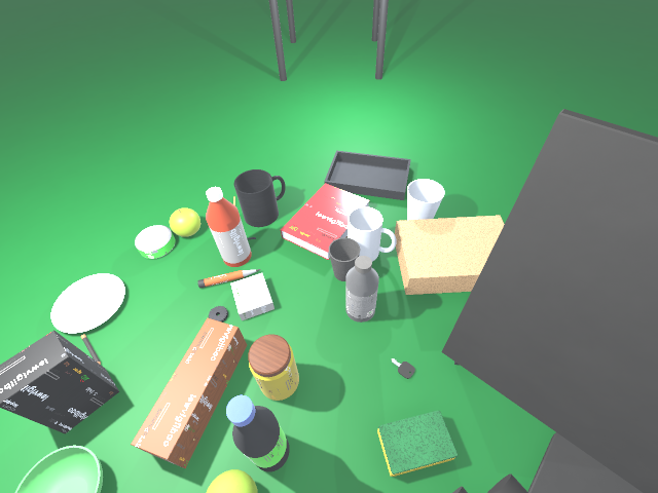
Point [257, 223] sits 90 cm from the camera.
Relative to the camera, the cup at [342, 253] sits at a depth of 79 cm.
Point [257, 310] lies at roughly 73 cm from the camera.
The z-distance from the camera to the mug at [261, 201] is 85 cm.
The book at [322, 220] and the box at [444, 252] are 30 cm apart.
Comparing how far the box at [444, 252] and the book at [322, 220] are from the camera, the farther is the book.
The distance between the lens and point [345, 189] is 98 cm.
